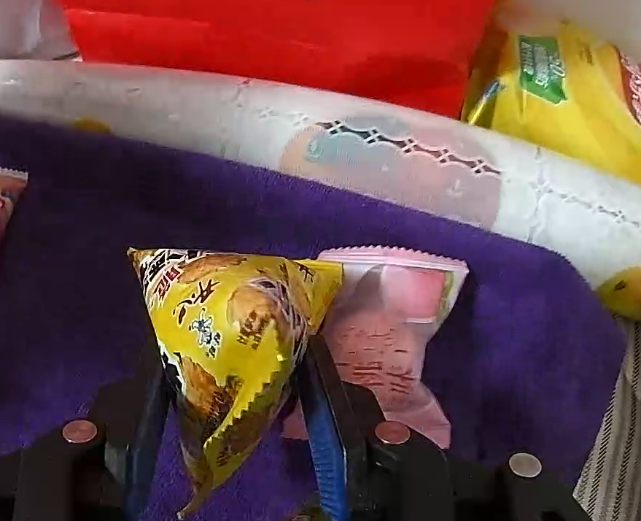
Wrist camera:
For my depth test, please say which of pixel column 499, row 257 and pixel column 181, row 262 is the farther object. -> Pixel column 499, row 257.
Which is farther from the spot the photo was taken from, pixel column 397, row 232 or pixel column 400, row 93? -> pixel column 400, row 93
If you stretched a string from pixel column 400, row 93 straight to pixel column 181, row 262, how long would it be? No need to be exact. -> The distance is about 0.13 m.
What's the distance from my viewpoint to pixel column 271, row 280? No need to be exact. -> Roughly 0.10 m.
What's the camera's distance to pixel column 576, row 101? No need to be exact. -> Looks like 0.18 m.
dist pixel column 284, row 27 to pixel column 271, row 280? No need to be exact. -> I'd say 0.13 m.
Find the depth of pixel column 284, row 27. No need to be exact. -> It's 0.17 m away.
